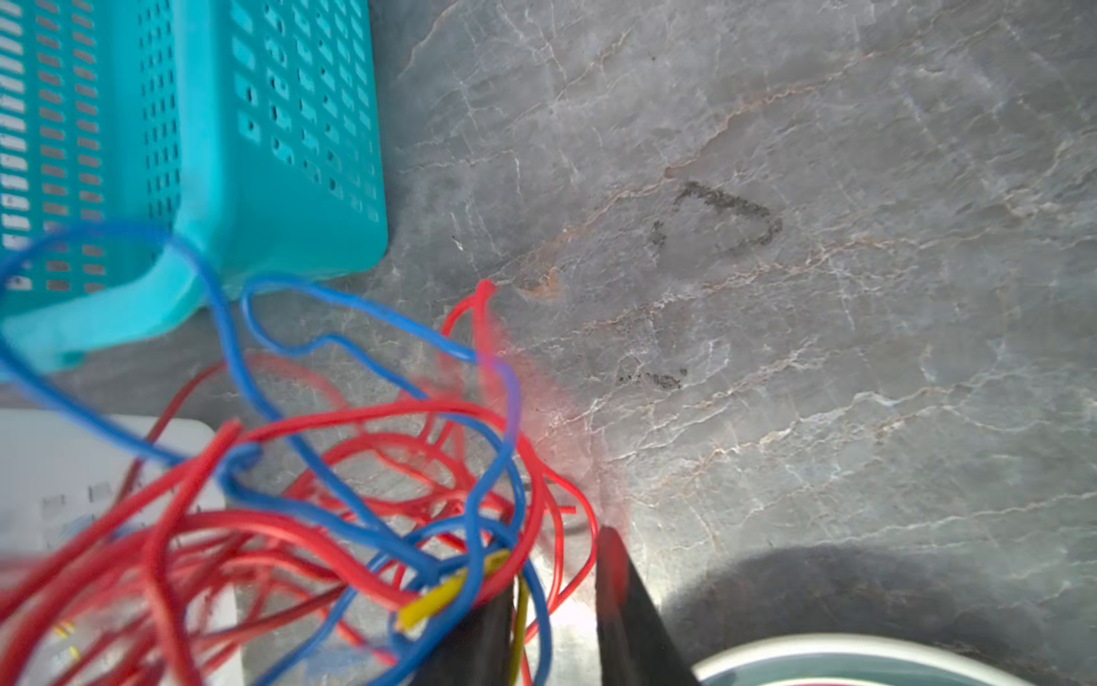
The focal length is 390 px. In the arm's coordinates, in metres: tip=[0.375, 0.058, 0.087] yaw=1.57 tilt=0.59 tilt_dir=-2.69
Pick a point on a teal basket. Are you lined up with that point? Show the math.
Teal basket: pixel (188, 115)
Going straight down, the gripper lands at: (550, 549)
Gap right in the picture ≈ -0.078 m
Gap up in the picture ≈ 0.097 m
Picture right, in the arm's axes = (cos(yaw), sin(yaw)) = (cos(1.57), sin(1.57)) = (0.001, 1.000)
Picture up, in the arm's axes = (-sin(yaw), cos(yaw)) = (-1.000, 0.001)
Move = gap right × picture right + gap up × picture up = -0.078 × (0.001, 1.000) + 0.097 × (-1.000, 0.001) = (-0.097, -0.078) m
New position = tip + move = (0.375, 0.058) + (-0.097, -0.078) = (0.278, -0.020) m
Length of the move = √((-0.097)² + (-0.078)²) = 0.124 m
Lined up (within 0.02 m)? 0.124 ≥ 0.02, so no
